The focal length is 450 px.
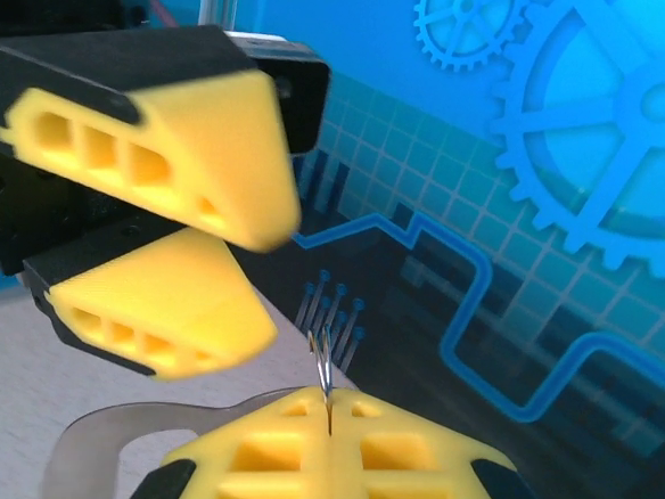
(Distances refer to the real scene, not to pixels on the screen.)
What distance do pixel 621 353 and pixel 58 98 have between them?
484 mm

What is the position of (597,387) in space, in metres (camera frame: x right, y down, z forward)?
(0.261, 0.136, 0.440)

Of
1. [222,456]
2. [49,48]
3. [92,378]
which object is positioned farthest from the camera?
[92,378]

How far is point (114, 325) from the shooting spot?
0.417ft

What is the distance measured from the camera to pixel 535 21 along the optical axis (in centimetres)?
41.5

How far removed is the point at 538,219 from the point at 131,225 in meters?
0.406

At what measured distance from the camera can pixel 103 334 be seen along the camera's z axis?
0.130 m

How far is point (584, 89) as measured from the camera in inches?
15.72

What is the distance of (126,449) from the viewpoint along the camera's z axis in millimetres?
499

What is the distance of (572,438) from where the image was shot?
46.6 centimetres

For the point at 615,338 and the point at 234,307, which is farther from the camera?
the point at 615,338

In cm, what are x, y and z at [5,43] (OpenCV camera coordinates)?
(-6.4, -4.0, 8.5)

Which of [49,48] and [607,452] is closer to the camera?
[49,48]

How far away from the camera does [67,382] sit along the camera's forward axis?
1.805 ft

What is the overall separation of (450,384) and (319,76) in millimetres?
473

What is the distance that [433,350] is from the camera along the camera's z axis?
565mm

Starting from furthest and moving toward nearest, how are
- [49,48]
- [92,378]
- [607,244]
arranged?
1. [92,378]
2. [607,244]
3. [49,48]

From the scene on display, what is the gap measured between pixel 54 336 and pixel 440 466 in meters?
0.675

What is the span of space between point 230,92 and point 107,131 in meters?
0.026

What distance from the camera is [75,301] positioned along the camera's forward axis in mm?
125

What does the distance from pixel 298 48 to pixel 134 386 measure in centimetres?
52.7

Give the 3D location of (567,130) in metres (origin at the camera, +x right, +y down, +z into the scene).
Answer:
(0.219, -0.111, 0.415)

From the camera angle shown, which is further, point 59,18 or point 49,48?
point 59,18
